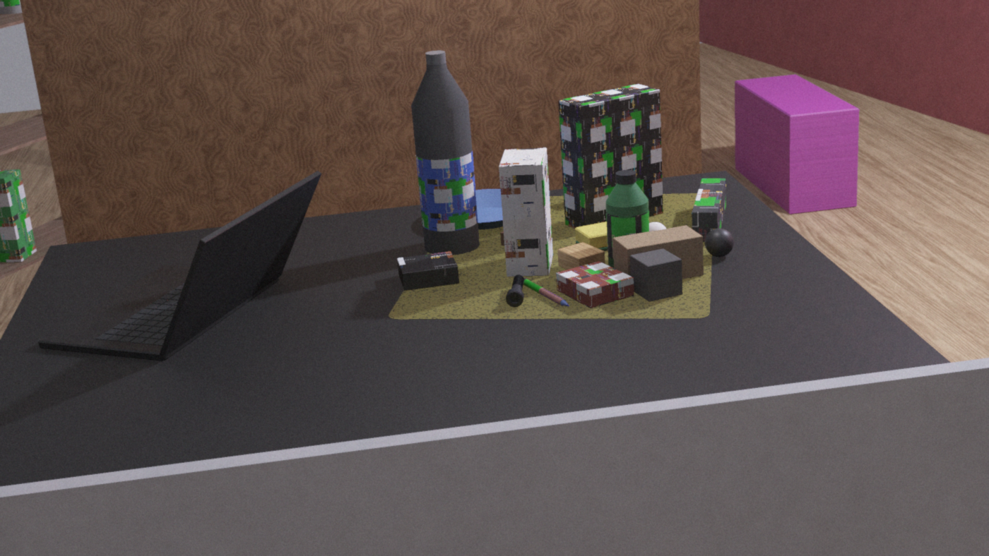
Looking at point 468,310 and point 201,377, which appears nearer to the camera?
point 201,377

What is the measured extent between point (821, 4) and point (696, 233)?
3959mm

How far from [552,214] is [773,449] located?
3.432ft

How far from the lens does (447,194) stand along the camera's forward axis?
203.4 centimetres

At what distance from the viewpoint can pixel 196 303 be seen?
1.747 meters

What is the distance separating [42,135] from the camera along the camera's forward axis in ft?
8.664

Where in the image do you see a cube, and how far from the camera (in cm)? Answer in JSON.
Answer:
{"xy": [656, 274], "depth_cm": 181.9}

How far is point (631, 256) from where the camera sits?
1.853 meters

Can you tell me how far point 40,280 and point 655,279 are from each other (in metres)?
0.981

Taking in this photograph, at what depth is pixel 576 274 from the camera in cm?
186.8

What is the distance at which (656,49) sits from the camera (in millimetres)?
2499

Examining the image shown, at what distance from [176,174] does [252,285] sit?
2.013 feet

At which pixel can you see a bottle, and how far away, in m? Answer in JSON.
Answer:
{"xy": [625, 210], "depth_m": 1.919}

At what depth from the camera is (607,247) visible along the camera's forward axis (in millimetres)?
2035

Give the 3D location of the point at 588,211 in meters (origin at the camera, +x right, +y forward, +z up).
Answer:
(0.149, 2.110, 0.106)

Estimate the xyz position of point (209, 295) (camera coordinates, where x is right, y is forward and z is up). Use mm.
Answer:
(-383, 1777, -23)

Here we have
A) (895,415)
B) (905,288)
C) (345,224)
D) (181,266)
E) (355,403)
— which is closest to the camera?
(895,415)

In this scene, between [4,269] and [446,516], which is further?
[4,269]

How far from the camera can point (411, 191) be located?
2524mm
